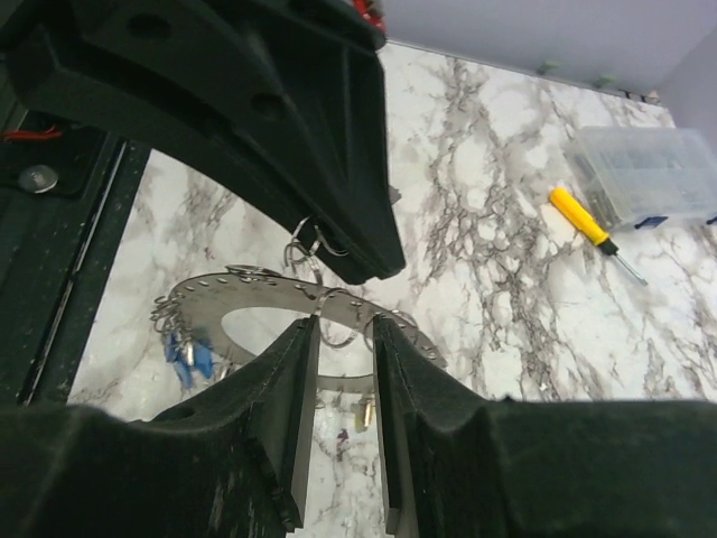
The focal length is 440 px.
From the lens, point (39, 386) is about 32.4 centimeters away.
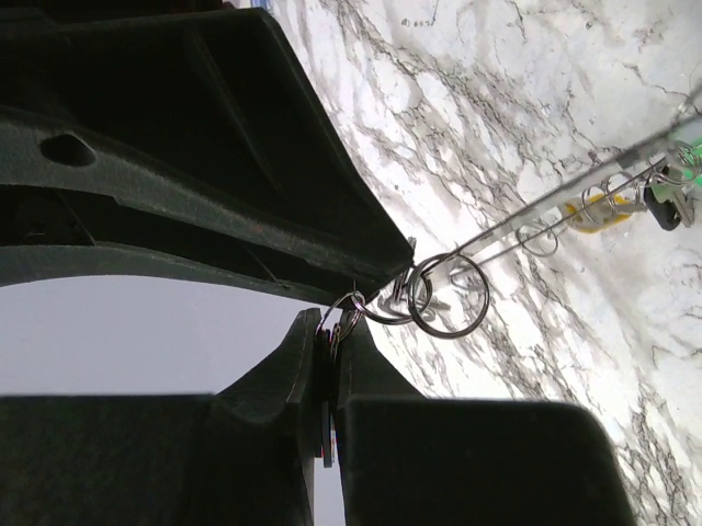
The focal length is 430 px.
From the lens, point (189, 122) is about 10.6 centimeters away.
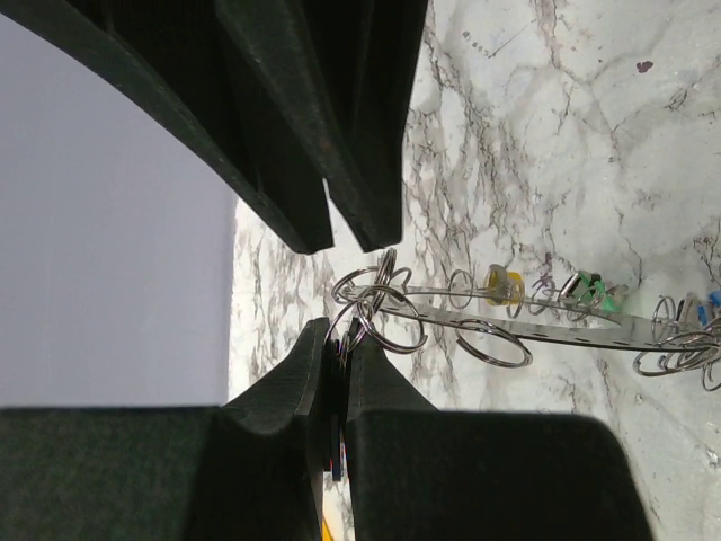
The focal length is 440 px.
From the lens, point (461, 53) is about 39.2 centimeters away.
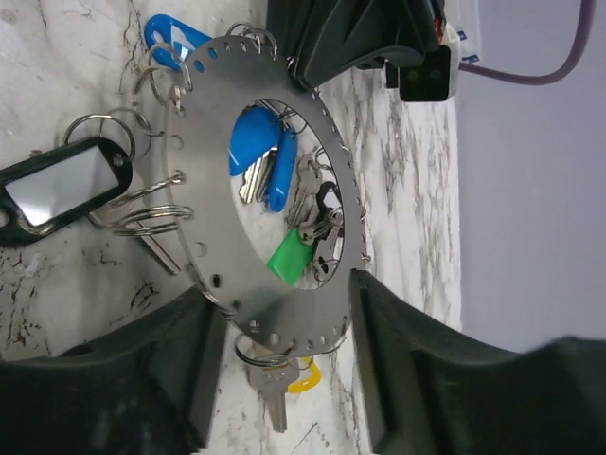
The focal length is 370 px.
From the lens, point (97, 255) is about 12.9 centimeters away.
